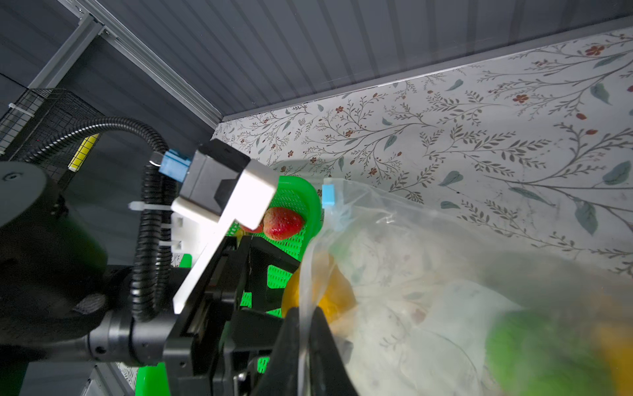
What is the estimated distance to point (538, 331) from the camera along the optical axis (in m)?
0.199

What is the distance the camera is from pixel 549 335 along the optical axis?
196 mm

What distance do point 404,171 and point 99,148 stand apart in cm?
74.7

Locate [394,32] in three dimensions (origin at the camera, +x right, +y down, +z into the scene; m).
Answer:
(0.167, -0.279, 0.412)

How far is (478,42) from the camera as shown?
0.385m

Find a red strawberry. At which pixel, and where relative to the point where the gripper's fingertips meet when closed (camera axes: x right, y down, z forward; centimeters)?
[284,223], offset (-3.6, 0.0, 30.3)

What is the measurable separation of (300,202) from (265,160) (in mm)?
229

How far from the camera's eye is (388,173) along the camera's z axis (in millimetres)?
378

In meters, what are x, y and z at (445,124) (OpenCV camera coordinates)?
(0.227, -0.103, 0.359)

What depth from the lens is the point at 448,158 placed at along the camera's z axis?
33.5 centimetres

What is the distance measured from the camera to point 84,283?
0.411 ft

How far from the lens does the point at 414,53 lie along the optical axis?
1.432ft

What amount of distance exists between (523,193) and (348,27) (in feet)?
1.263

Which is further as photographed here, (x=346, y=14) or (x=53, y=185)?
(x=346, y=14)

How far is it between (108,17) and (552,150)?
3.082 ft

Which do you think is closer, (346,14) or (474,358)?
(474,358)

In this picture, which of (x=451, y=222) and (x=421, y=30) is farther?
(x=421, y=30)

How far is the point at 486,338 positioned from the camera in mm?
211
